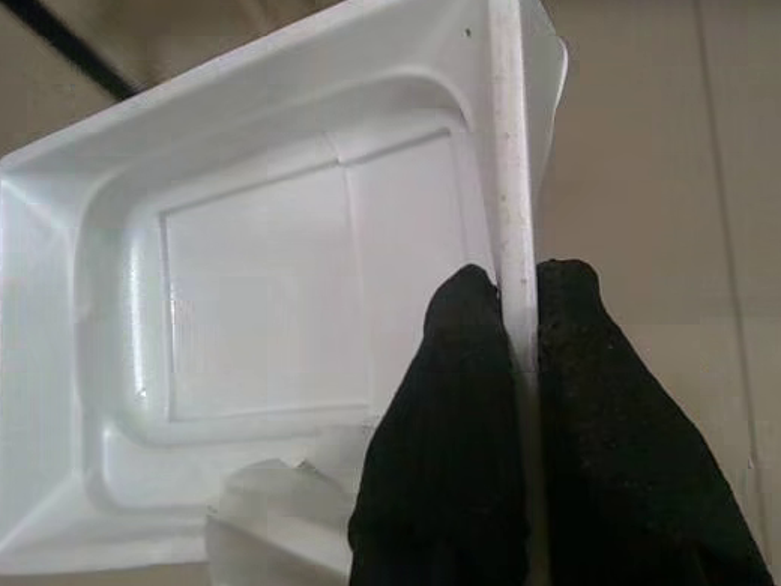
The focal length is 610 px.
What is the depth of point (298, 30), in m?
0.127
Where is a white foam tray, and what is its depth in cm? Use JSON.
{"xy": [224, 251], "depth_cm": 18.0}
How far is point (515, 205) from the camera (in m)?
0.084
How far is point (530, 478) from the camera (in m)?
0.071
